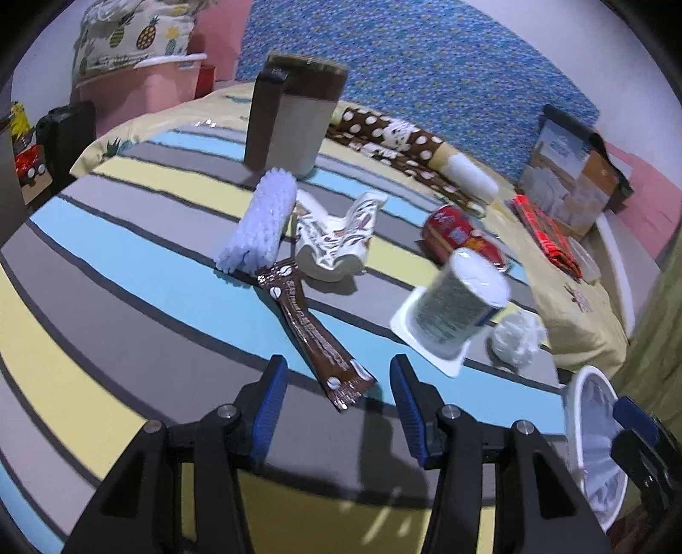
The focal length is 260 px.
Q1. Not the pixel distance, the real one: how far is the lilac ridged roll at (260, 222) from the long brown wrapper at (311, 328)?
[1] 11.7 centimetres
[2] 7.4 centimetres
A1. [2]

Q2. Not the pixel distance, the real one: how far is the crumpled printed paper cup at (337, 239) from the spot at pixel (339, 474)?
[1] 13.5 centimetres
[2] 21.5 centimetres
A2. [1]

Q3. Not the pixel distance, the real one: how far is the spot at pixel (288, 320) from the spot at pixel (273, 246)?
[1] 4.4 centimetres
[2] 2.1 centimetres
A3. [1]

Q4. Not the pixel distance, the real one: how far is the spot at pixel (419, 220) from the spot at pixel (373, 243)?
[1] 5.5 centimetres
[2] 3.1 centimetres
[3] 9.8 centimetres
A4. [3]

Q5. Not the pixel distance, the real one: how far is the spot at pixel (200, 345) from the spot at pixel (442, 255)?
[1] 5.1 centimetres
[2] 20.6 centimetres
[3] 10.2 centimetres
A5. [2]

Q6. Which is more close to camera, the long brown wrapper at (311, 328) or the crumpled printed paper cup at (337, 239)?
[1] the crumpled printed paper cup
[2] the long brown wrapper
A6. [2]

